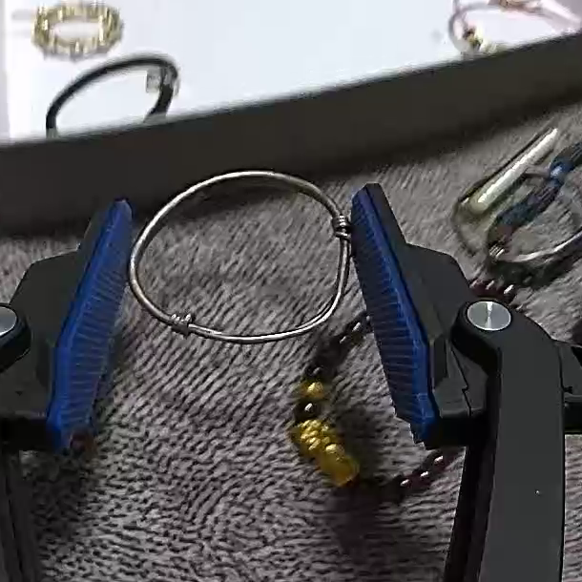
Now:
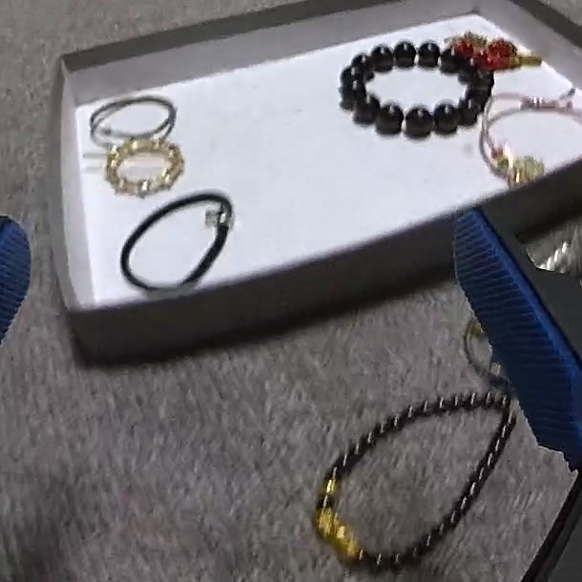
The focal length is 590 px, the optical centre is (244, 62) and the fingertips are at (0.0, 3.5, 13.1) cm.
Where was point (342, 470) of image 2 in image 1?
[324, 367]
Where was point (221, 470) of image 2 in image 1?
[169, 366]
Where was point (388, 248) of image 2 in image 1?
[351, 97]
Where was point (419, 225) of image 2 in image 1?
[382, 78]
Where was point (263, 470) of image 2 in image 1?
[223, 366]
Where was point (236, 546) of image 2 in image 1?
[193, 468]
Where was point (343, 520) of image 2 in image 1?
[333, 435]
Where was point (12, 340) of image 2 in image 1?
out of view
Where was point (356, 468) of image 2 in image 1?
[341, 364]
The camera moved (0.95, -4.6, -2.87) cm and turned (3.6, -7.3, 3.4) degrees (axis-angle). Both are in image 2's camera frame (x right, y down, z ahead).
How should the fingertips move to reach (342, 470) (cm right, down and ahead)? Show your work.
Same point in image 1: (324, 367)
Lens distortion: too large to triangulate
Estimated depth ≈ 14.7 cm
Right of the camera ≈ 3.0 cm
Down from the camera ≈ 12.5 cm
From the fingertips = (right, down, depth) - fingertips = (3.0, 12.5, 14.7) - (0.0, 3.5, 13.1) = (3.0, 9.0, 1.6) cm
Between the fingers? no
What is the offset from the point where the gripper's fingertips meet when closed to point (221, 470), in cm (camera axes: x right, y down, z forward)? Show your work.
Same point in image 1: (169, 366)
Lens distortion: too large to triangulate
Estimated depth ≈ 14.9 cm
Right of the camera ≈ -0.7 cm
Down from the camera ≈ 12.5 cm
From the fingertips = (right, down, depth) - fingertips = (-0.7, 12.5, 14.9) - (0.0, 3.5, 13.1) = (-0.7, 9.0, 1.8) cm
Between the fingers? no
